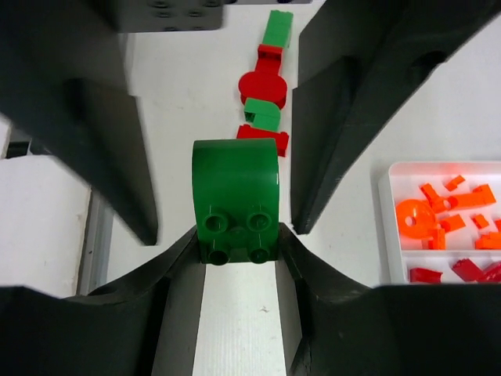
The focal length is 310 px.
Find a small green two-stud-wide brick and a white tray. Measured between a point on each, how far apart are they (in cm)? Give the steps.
Small green two-stud-wide brick: pixel (233, 171), depth: about 11.3 cm
White tray: pixel (399, 186), depth: about 38.0 cm
Offset in the image plane: about 18.9 cm
Depth offset = 38.0 - 11.3 = 26.7 cm
Distance = sqrt(offset in the image plane^2 + depth offset^2) = sqrt(18.9^2 + 26.7^2) = 32.7 cm
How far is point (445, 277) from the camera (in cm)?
33.9
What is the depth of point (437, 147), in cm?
40.0
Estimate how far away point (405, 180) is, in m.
0.382
